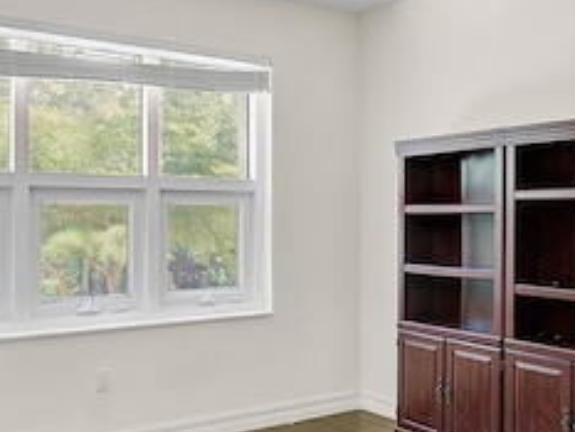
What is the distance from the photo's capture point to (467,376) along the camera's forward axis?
13.1 ft

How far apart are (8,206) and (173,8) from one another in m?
1.47

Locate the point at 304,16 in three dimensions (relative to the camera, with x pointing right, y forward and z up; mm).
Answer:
(103, 4838, 1316)

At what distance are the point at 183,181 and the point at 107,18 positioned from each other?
1.04 metres

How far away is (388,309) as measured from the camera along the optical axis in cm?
489

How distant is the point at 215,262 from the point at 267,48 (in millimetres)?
1396

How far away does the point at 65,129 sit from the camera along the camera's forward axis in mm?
4006

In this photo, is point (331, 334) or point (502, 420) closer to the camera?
point (502, 420)

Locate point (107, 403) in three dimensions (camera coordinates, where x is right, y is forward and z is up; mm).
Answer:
(-986, 3978, -1015)

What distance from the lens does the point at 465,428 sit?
4.00 m

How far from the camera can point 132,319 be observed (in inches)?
163

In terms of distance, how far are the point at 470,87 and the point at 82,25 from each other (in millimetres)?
2244

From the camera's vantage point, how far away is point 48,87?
3940 millimetres

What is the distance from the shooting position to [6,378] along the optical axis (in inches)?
143

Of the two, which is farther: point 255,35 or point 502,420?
point 255,35

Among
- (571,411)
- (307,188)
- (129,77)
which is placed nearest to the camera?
(571,411)

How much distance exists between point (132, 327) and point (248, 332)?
801 millimetres

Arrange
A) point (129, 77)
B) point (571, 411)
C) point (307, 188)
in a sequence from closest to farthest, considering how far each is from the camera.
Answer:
point (571, 411) < point (129, 77) < point (307, 188)

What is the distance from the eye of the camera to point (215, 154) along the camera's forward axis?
4.61 m

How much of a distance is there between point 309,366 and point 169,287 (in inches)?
43.7

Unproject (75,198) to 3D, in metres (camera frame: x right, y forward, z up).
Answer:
(-1.18, 4.04, 0.10)

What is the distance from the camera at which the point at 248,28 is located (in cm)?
456
